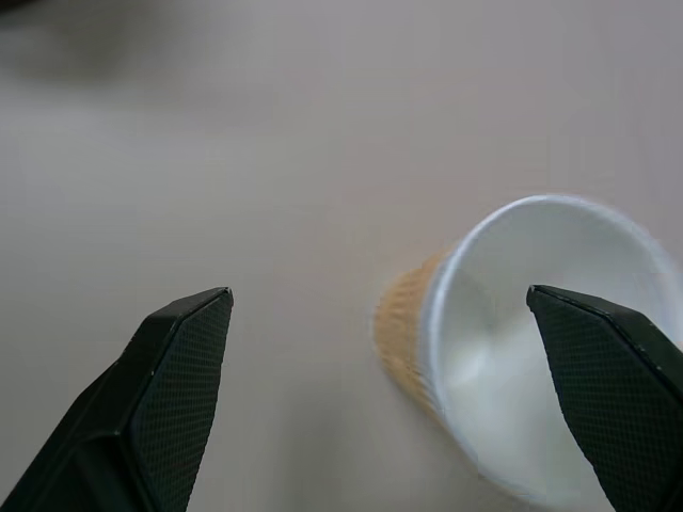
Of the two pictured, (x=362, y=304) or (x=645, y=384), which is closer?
(x=645, y=384)

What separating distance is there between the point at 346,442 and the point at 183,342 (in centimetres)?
11.3

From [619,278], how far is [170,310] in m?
0.130

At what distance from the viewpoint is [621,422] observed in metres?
0.070

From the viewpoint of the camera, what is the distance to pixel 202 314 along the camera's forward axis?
0.270 ft

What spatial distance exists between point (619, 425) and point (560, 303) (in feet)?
0.084

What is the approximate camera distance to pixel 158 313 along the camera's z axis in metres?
0.078

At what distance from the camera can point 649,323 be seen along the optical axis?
7.3cm

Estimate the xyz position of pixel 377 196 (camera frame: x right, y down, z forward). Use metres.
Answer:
(0.018, -0.026, 0.184)

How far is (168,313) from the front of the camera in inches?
3.05

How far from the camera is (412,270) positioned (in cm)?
18.3

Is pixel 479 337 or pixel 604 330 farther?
pixel 479 337

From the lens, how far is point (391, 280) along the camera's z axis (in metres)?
0.181

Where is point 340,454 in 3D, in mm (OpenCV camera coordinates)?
(2, 77, 162)

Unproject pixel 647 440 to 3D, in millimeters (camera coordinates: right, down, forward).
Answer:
(48, 28, 64)

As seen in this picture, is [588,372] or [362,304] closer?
[588,372]

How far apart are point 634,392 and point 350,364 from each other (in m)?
0.115

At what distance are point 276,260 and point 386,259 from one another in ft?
0.155

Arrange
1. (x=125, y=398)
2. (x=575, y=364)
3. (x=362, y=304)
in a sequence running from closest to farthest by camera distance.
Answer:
1. (x=125, y=398)
2. (x=575, y=364)
3. (x=362, y=304)

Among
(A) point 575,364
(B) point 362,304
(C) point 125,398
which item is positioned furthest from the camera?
(B) point 362,304

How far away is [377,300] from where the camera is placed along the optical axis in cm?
17.8

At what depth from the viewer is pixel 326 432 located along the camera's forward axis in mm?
162

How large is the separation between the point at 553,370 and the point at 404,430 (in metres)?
0.093
